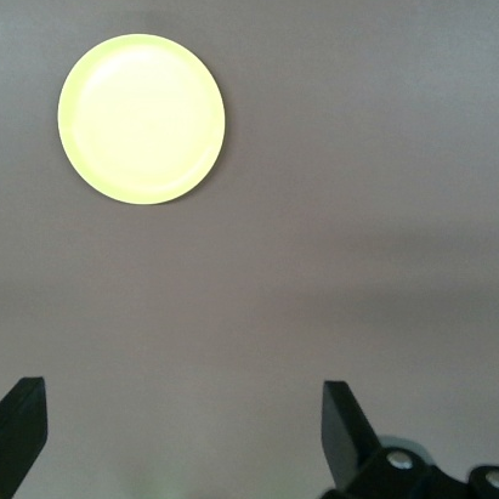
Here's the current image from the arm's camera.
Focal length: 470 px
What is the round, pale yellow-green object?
A plate
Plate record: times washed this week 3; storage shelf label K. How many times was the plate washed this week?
3 times
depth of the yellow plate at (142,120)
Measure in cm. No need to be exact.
53 centimeters
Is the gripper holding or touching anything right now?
No, nothing
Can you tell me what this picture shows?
A pale yellow round plate lies on a plain grey surface, with the black fingers of a gripper visible at the bottom corners.
